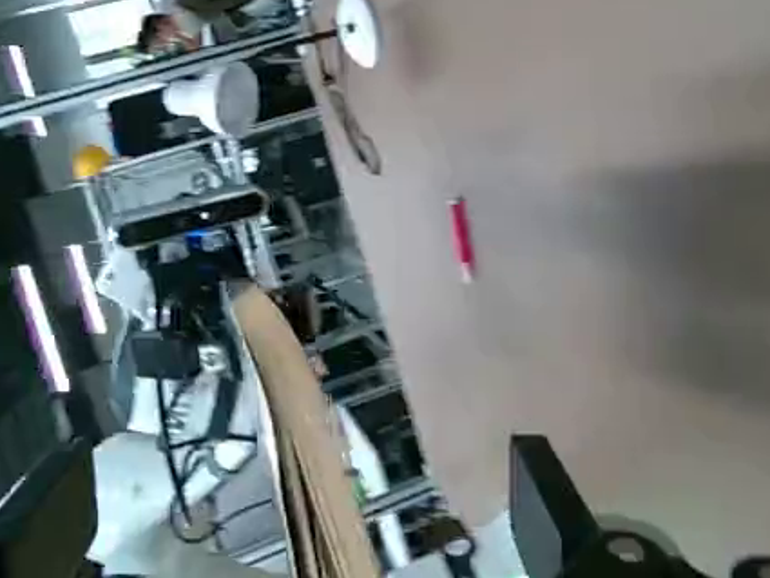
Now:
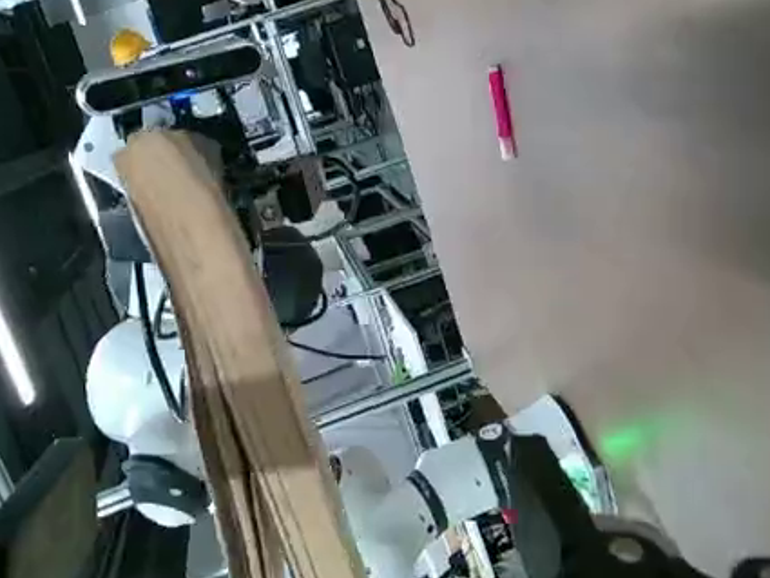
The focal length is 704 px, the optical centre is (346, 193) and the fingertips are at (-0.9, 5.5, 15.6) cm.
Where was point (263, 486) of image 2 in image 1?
[327, 544]
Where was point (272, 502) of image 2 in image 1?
[336, 562]
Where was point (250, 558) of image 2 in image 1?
out of view
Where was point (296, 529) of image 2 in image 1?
out of view
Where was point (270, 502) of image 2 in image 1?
[335, 561]
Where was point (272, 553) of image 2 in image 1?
out of view
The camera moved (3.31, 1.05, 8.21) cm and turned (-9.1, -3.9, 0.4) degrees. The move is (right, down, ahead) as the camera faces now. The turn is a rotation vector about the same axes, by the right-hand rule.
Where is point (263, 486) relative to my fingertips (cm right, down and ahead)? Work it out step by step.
Same point in image 1: (327, 544)
Lens distortion: small
Without the rotation = (327, 544) rotated by (9.1, 3.9, -0.4) degrees = (377, 414)
Shift in x = 377 - 263 = 114 px
Pixels from centre = 377 - 346 = 31 px
Depth = (focal length * move right - pixels from centre * move ahead) / shift = (704 * 3.31 - 31 * 8.21) / 114 = (2330.24 - 254.51) / 114 = 2075.73 / 114 = 18.2 cm
Right of the camera = (x - centre x) * depth / focal length = (263 - 346) * 18.2 / 704 = -2.1 cm
Down from the camera = (y - centre y) * depth / focal length = (486 - 193) * 18.2 / 704 = 7.6 cm
From the fingertips = (right, down, depth) - fingertips = (-2.1, 7.6, 18.2) - (-0.9, 5.5, 15.6) = (-1.2, 2.1, 2.6) cm
Between the fingers? no
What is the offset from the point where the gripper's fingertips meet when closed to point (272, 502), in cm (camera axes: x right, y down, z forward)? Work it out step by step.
Same point in image 1: (336, 562)
Lens distortion: small
Without the rotation = (336, 562) rotated by (9.1, 3.9, -0.4) degrees = (385, 430)
Shift in x = 385 - 272 = 113 px
Pixels from centre = 385 - 346 = 39 px
Depth = (focal length * move right - pixels from centre * move ahead) / shift = (704 * 3.31 - 39 * 8.21) / 113 = (2330.24 - 320.19) / 113 = 2010.05 / 113 = 17.8 cm
Right of the camera = (x - centre x) * depth / focal length = (272 - 346) * 17.8 / 704 = -1.9 cm
Down from the camera = (y - centre y) * depth / focal length = (502 - 193) * 17.8 / 704 = 7.8 cm
From the fingertips = (right, down, depth) - fingertips = (-1.9, 7.8, 17.8) - (-0.9, 5.5, 15.6) = (-1.0, 2.3, 2.2) cm
Between the fingers? no
